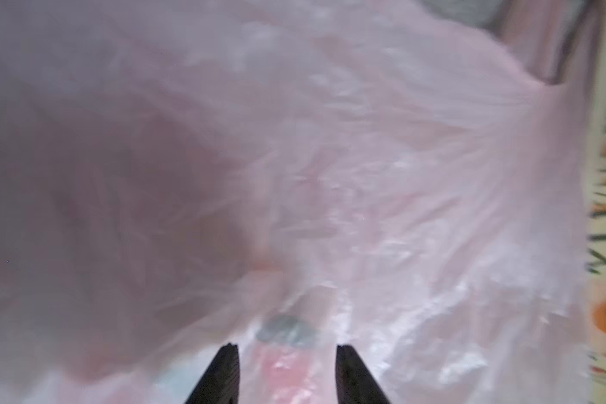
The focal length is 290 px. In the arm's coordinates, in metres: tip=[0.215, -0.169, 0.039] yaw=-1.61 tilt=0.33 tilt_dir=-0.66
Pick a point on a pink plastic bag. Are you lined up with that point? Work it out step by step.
Pink plastic bag: at (197, 153)
Spot straight below the gripper: (271, 306)
Offset right in the picture ≈ -0.027 m
Offset up in the picture ≈ 0.063 m
Picture right, in the arm's axes = (cos(yaw), sin(yaw)) = (cos(-1.61), sin(-1.61)) = (-0.039, -0.999)
Picture up, in the arm's axes = (-sin(yaw), cos(yaw)) = (0.999, -0.039)
Move = offset right · picture right + offset up · picture up = -0.027 · (-0.039, -0.999) + 0.063 · (0.999, -0.039) = (0.064, 0.025) m
Goal = tip + move = (0.215, -0.169) + (0.064, 0.025) = (0.279, -0.144) m
Distance to move = √(0.064² + 0.025²) = 0.069 m
Lined up (within 0.02 m)? 0.069 ≥ 0.02, so no
